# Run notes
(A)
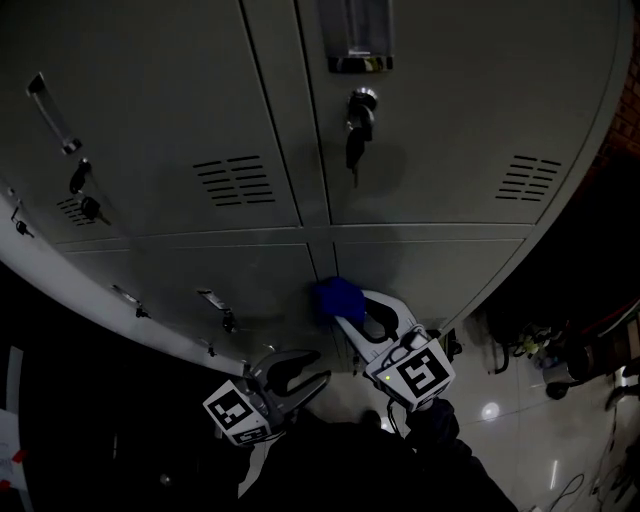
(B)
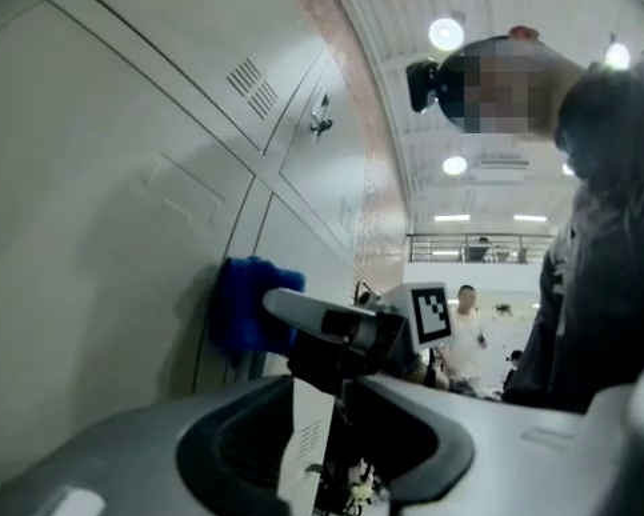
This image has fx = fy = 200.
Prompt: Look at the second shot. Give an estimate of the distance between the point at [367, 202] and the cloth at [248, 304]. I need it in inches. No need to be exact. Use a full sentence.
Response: The 3D distance between the point at [367, 202] and the cloth at [248, 304] comes to 86 inches.

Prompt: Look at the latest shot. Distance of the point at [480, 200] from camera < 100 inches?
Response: No

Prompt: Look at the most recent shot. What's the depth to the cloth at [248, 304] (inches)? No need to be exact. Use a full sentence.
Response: Along the camera's viewing axis, the cloth at [248, 304] is 6 inches out.

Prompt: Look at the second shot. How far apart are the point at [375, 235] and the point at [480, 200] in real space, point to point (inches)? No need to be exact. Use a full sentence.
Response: distance from the point at [375, 235] to the point at [480, 200] is roughly 148 inches

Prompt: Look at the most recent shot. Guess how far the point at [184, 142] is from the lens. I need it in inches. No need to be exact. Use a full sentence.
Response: The scene depth at the point at [184, 142] is 5 inches.

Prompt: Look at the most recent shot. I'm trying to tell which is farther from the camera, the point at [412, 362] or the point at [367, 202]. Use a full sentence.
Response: Of the point at [412, 362] and the point at [367, 202], the one farther from the camera is the point at [367, 202].

